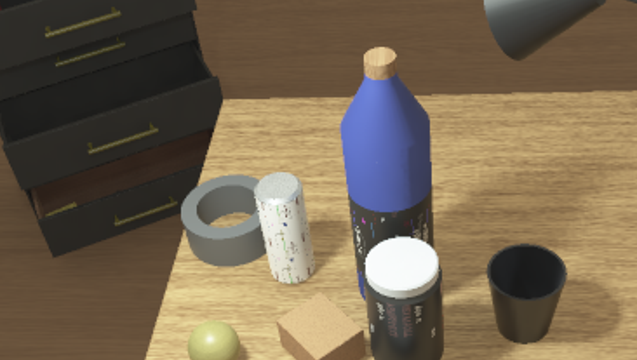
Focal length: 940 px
Tell me if the surface at (x=248, y=249) is nearer to the camera than 90 centimeters. Yes or no?
no
More than 200 centimeters between the camera and the bottle at (x=387, y=160)? Yes or no?
no
How far off is the box at (x=321, y=338) from whoever took this picture? (in cm) Round it.
97 centimeters from the camera.
The surface at (x=453, y=225) — depth? (in cm) Round it.
Depth: 114 centimeters.
